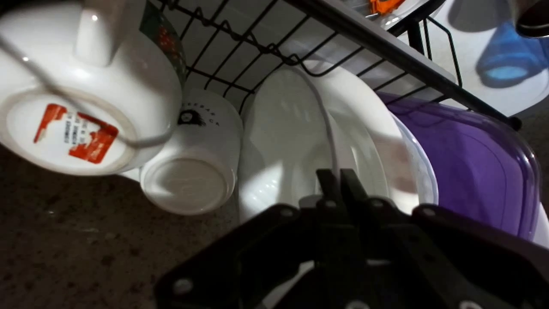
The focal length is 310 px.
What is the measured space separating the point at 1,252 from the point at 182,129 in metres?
0.187

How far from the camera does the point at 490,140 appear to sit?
219 mm

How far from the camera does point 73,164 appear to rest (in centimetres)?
19.7

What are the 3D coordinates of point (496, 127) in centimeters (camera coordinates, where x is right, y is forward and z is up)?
(14.6, 21.0, 1.8)

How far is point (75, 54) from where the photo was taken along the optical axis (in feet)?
0.511

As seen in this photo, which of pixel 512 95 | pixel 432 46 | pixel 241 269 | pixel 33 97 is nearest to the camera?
pixel 241 269

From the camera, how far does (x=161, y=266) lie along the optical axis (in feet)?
1.106

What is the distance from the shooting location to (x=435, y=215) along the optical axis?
117mm

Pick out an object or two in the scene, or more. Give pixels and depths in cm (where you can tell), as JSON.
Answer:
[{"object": "shallow white bowl", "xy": [279, 137]}, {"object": "upturned cup", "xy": [202, 141], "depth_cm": 25.7}]

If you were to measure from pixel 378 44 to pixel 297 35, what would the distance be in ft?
0.165

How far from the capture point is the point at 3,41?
15.2 centimetres

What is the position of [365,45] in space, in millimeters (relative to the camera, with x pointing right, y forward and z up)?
(54, 192, 67)

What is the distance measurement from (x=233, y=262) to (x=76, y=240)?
0.277 meters

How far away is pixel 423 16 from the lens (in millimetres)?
419

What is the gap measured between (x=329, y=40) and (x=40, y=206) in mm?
292

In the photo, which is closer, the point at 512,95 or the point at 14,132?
the point at 14,132

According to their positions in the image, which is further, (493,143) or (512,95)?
(512,95)

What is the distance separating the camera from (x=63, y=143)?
184 millimetres
